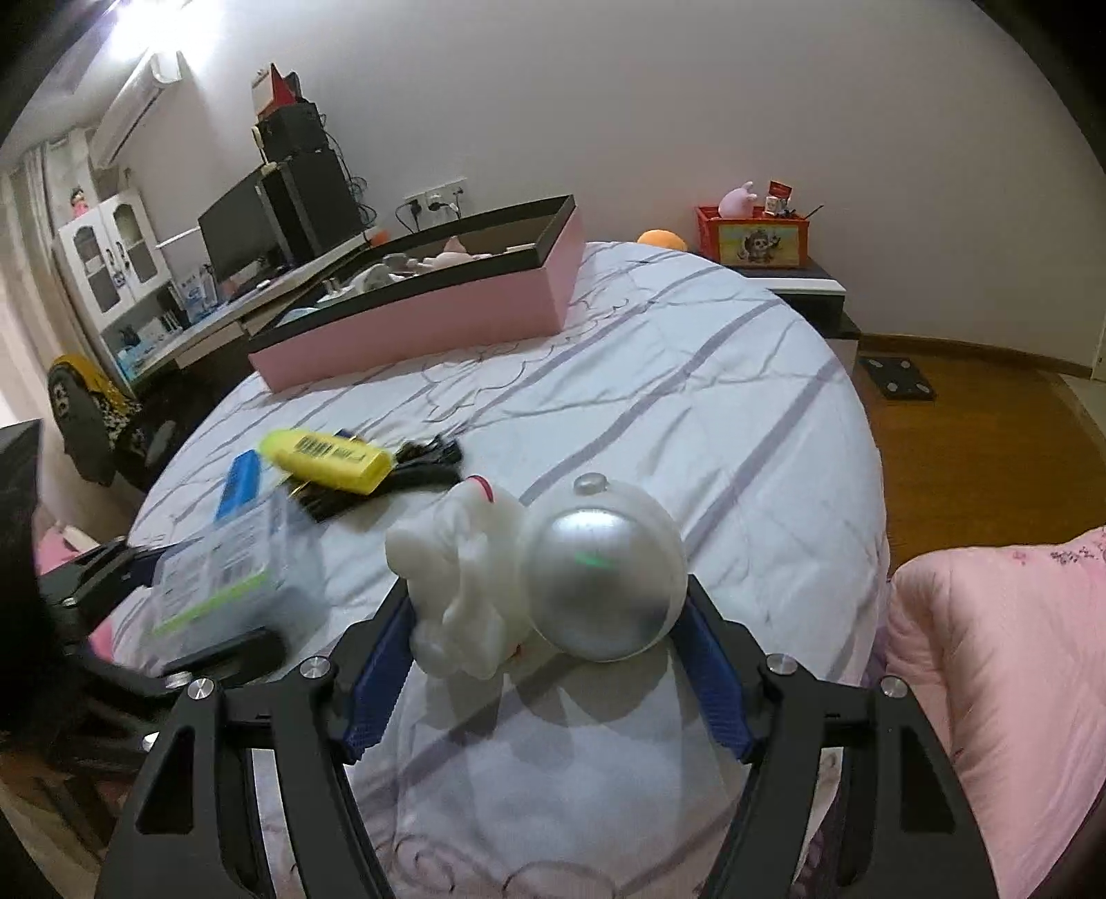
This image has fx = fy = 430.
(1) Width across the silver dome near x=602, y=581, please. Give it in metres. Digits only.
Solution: 0.038
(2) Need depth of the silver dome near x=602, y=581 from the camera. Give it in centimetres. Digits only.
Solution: 9.0
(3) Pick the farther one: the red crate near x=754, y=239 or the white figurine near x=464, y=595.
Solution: red crate
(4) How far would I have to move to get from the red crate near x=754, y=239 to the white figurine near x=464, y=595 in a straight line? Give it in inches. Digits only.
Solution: 49.8
